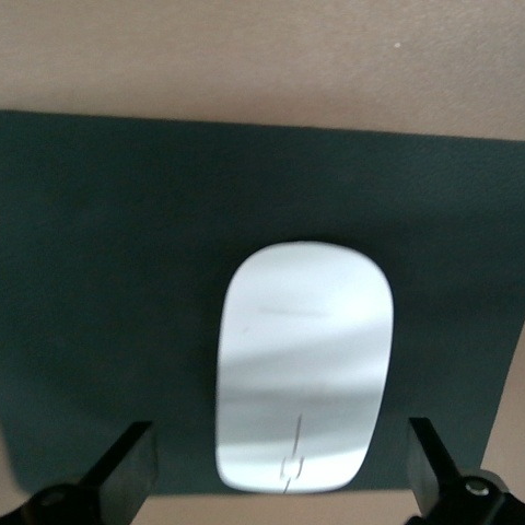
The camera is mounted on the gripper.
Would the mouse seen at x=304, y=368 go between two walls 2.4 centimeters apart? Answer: no
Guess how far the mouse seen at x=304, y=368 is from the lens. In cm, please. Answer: Approximately 14.6 centimeters.
